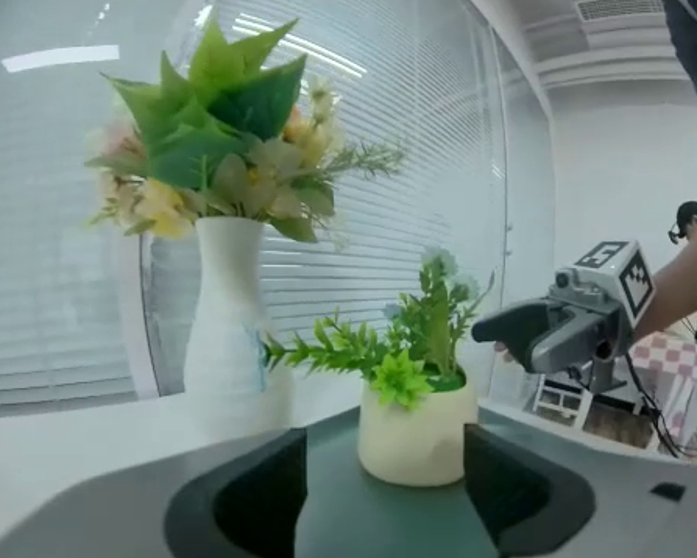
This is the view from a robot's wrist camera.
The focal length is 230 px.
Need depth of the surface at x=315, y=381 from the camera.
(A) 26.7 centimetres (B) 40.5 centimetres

B

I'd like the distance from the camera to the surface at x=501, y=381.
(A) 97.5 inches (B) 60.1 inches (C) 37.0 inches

C

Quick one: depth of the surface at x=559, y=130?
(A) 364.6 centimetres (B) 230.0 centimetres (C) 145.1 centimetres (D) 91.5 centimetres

C

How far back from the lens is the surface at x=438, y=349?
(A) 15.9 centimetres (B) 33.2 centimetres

A

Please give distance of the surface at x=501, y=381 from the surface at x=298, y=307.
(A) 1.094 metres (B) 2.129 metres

A

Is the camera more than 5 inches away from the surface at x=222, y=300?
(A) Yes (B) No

A

